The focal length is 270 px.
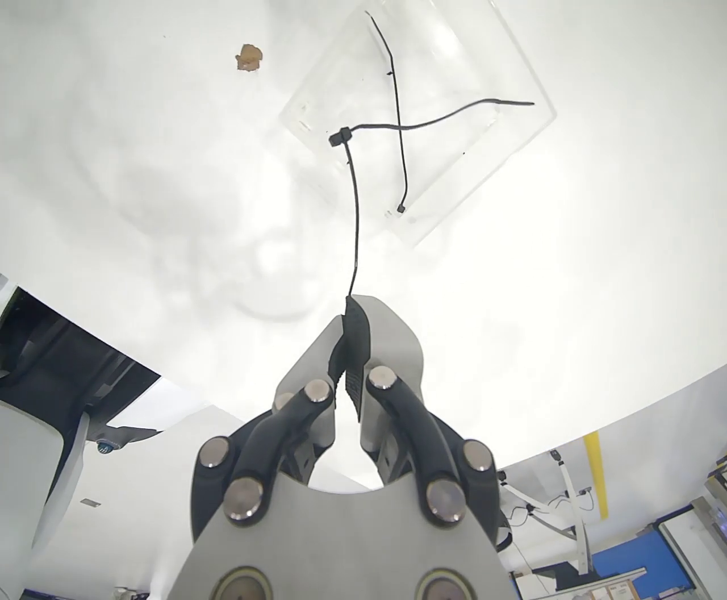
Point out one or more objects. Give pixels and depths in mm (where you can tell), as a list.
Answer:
- clear plastic tray [500,142]
- thin black zip tie [357,228]
- small brown crumb [248,58]: 135 mm

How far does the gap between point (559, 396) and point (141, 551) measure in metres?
3.361

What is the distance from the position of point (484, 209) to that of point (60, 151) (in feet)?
0.880

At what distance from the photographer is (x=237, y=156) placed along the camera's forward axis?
0.525 feet

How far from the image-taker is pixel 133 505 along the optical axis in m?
1.720

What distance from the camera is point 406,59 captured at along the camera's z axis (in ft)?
0.459

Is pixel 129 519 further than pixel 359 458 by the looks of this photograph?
Yes

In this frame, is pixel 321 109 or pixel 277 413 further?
pixel 321 109

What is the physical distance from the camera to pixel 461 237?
0.658 ft

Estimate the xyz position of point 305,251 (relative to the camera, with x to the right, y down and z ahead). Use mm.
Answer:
(-35, -31, 197)

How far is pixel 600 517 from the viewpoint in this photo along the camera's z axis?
2758 millimetres

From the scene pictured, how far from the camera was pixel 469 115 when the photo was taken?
0.156 metres

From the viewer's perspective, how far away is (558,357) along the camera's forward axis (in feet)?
0.937

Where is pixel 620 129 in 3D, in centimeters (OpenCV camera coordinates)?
(17.7, -11.1, 16.5)

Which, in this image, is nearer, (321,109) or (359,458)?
(321,109)

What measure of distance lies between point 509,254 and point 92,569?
13.727ft

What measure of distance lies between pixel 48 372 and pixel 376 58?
75.7 centimetres

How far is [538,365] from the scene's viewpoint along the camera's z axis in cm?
29.0
